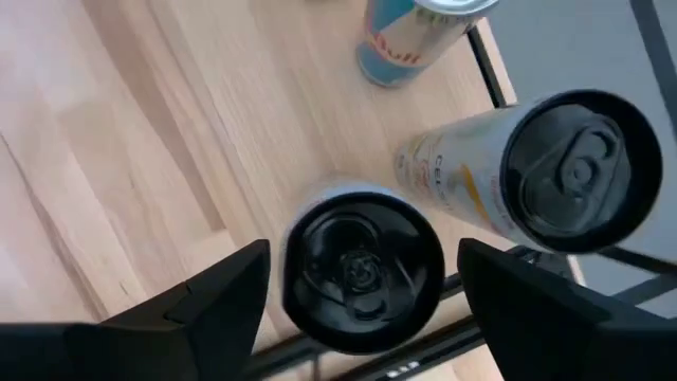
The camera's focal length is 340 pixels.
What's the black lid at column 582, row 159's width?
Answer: 5.2 centimetres.
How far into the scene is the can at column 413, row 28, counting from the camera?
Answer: 14.8 centimetres.
